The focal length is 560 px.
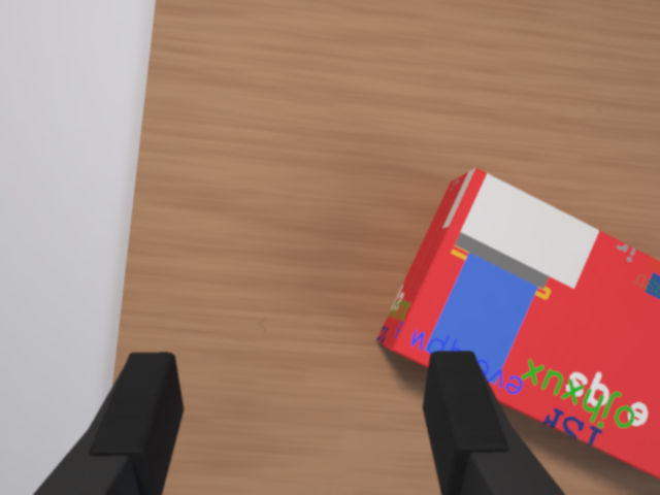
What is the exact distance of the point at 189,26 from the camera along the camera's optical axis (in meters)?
0.260

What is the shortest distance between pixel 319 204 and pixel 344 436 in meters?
0.107

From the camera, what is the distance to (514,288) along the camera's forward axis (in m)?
0.231

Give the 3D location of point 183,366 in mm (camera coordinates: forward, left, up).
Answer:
(252, 66, -53)

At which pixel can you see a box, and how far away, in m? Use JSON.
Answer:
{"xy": [539, 315], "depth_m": 0.231}

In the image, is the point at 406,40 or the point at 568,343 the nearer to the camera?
the point at 568,343

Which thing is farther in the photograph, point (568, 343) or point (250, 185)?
point (250, 185)

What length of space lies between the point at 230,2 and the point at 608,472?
0.938ft

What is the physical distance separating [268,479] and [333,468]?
3.0cm

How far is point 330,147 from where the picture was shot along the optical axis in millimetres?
263

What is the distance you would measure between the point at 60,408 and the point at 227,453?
76mm

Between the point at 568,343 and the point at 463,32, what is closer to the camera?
the point at 568,343

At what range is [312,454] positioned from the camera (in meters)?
0.255

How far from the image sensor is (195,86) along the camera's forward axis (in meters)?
0.259

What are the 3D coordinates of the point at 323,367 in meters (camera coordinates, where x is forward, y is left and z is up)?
(0.258, 0.003, -0.055)

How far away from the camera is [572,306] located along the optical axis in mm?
232

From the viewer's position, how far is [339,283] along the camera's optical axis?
0.854ft

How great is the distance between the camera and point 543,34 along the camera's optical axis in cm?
27.6
